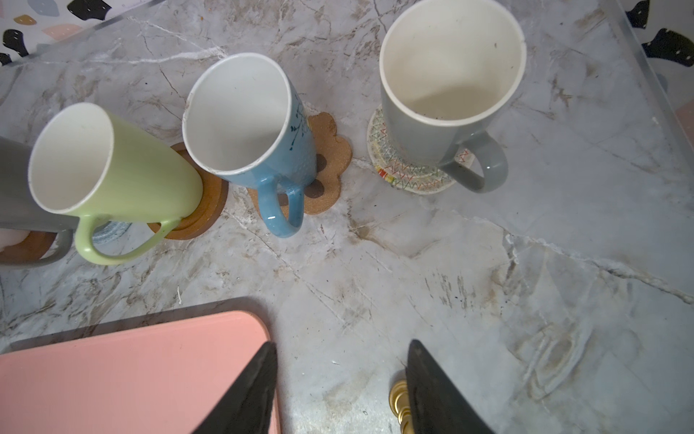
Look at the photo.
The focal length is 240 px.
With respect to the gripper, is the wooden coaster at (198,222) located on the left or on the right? The wooden coaster at (198,222)? left.
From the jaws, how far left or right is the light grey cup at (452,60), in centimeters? My estimate is 8.5 cm right.
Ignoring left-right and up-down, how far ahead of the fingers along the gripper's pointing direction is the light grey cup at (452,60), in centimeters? Approximately 14.9 cm.
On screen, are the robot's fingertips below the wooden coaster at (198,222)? Yes.
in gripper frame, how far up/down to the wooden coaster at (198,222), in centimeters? You'd move 4.0 cm down.
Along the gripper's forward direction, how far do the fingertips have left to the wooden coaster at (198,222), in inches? 6.9 in more.
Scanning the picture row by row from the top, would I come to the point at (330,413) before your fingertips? No.
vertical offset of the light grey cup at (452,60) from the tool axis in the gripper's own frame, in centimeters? Move the gripper 10.2 cm up.
